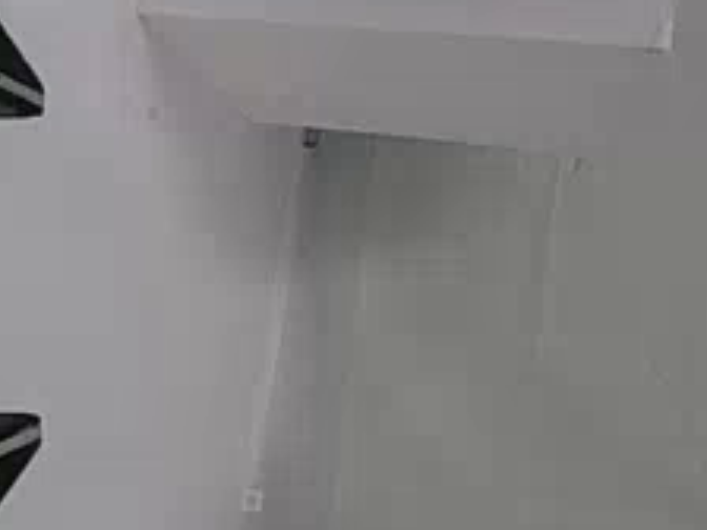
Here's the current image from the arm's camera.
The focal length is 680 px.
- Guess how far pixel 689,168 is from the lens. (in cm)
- 99.6 centimeters, roughly.
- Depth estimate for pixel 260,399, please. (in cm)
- Looks like 101.8 centimeters.
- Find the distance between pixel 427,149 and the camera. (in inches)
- Estimated at 41.4 inches.
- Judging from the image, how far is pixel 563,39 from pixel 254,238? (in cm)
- Around 51.2 centimeters, point to point.
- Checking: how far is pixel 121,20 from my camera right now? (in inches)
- Close to 20.3 inches.
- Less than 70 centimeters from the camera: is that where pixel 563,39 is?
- yes
